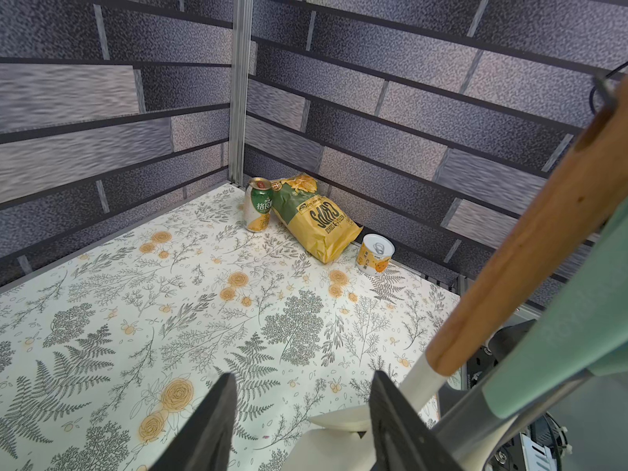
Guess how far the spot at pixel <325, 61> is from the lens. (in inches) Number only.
24.9
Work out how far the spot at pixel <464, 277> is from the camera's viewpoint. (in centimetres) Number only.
71.6
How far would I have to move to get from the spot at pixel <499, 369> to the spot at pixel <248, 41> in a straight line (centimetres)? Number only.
81.1
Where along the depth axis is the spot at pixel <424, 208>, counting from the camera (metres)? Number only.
0.685
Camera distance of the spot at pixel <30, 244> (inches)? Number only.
17.2
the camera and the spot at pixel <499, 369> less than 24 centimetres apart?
Yes
